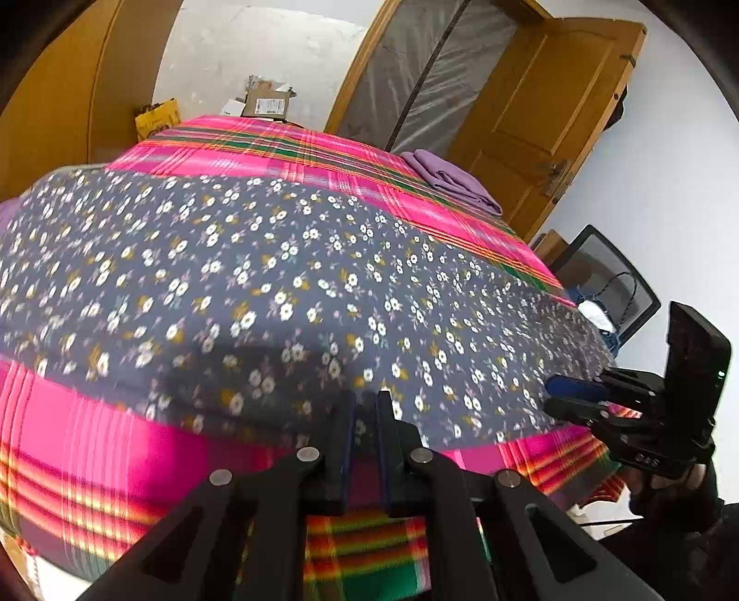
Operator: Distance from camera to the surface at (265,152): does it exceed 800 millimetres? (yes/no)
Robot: No
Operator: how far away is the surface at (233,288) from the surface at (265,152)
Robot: ~302 millimetres
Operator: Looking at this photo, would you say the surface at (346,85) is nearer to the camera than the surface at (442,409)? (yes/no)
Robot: No
